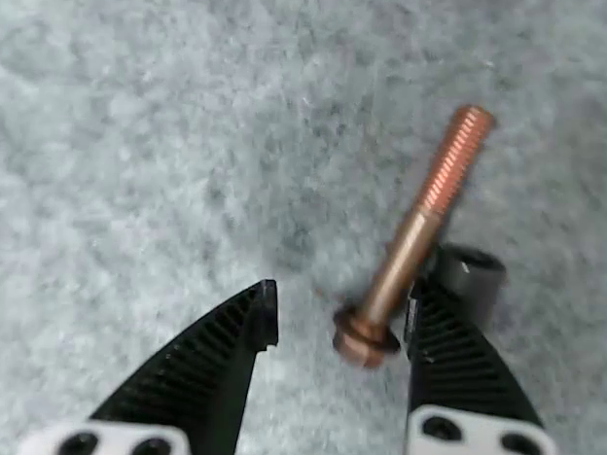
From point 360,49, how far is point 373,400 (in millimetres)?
105

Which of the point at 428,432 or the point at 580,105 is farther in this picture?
the point at 580,105

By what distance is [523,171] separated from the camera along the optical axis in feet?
0.396

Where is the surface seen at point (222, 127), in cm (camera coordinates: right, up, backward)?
(-2.2, 2.7, -11.8)

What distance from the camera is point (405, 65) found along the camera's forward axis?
11.3cm

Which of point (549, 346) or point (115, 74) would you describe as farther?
point (549, 346)

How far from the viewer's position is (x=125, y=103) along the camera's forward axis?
11.6 centimetres

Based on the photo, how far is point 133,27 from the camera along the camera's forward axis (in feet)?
0.364

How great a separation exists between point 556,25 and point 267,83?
0.073m

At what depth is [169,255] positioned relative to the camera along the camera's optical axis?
0.128m

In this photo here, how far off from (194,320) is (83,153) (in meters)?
0.058

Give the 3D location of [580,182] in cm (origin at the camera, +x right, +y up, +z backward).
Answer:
(7.5, 1.2, -12.1)

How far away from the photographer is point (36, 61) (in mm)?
114

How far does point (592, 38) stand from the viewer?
111 millimetres

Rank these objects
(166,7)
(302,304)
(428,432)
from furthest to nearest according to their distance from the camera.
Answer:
(302,304) → (166,7) → (428,432)

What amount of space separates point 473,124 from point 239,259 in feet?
0.237

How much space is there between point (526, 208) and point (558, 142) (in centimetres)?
1.9

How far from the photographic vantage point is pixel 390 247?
0.404ft

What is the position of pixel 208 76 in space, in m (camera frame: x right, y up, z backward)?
(-0.025, 0.039, -0.114)

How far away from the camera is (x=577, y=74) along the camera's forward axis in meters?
0.113

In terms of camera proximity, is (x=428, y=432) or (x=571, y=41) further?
(x=571, y=41)

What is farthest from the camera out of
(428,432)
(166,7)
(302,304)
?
(302,304)

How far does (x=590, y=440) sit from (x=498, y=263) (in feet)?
0.261
